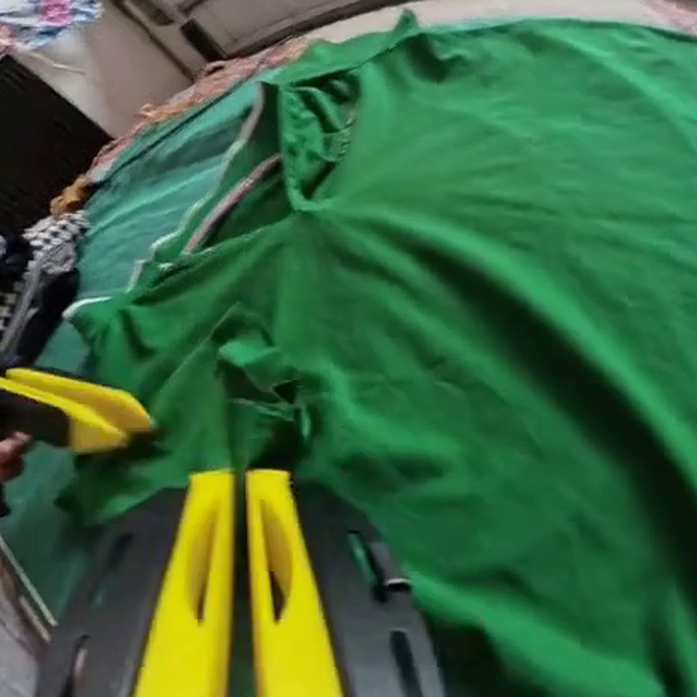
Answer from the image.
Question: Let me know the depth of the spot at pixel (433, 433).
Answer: 27.5 centimetres.

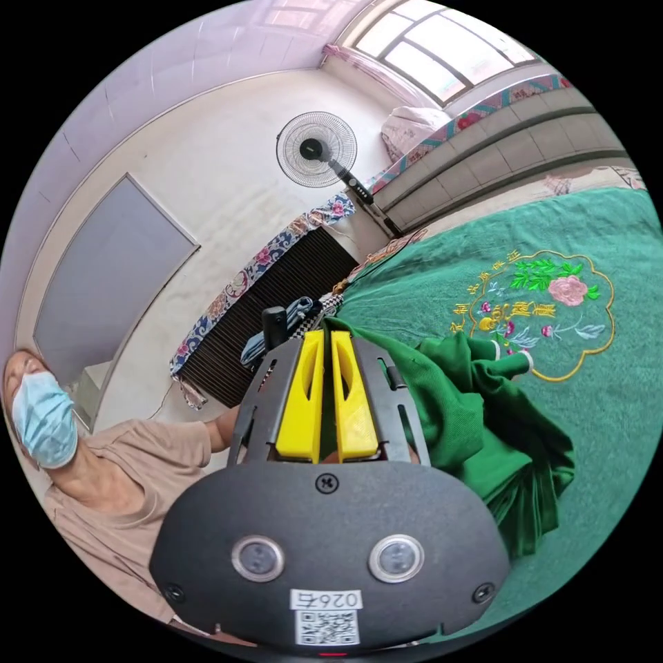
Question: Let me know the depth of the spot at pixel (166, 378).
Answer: 132.6 centimetres.

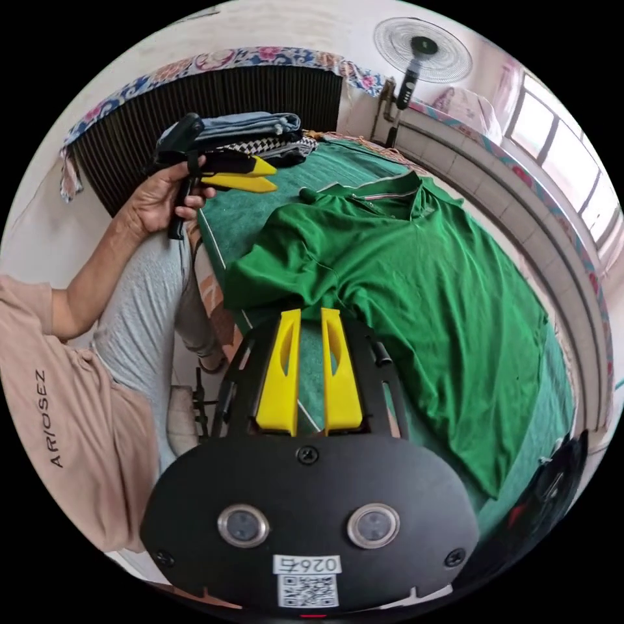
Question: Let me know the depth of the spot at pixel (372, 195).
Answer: 50.3 centimetres.

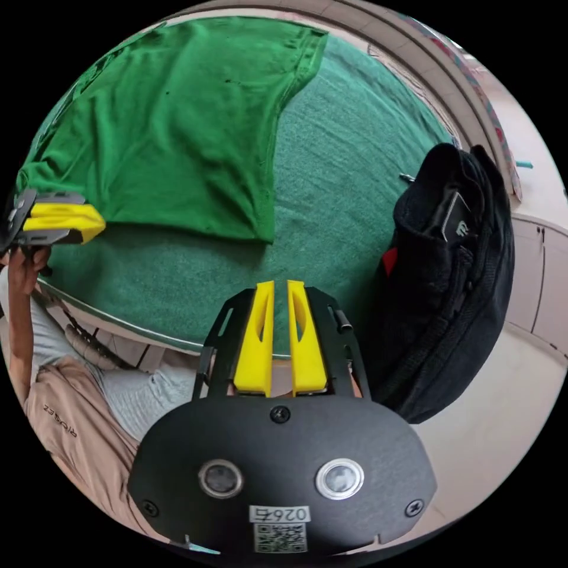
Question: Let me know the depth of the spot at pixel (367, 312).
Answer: 26.3 centimetres.

